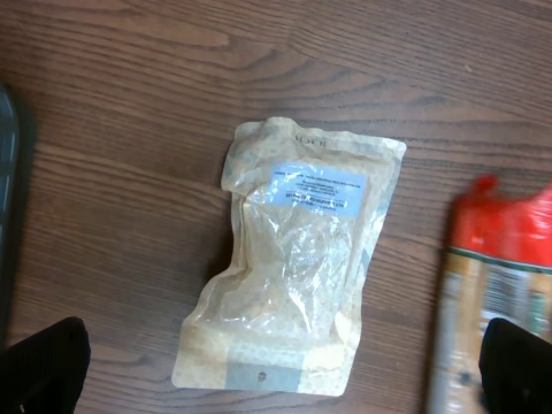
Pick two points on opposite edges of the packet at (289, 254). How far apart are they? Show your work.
Actual span ~ 22.3 cm
Edges: (257, 388), (319, 130)
Span in the image = sqrt((319 - 257)**2 + (388 - 130)**2) = 265 px
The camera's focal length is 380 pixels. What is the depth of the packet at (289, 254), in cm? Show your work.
Distance = focal length * actual span / span in the image = 380 * 22.3 / 265 = 32.0 cm
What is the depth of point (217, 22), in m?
0.303
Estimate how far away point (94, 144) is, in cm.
31.2
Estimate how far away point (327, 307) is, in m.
0.302
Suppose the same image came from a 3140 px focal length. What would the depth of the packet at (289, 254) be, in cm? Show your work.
Distance = focal length * actual span / span in the image = 3140 * 22.3 / 265 = 264.2 cm
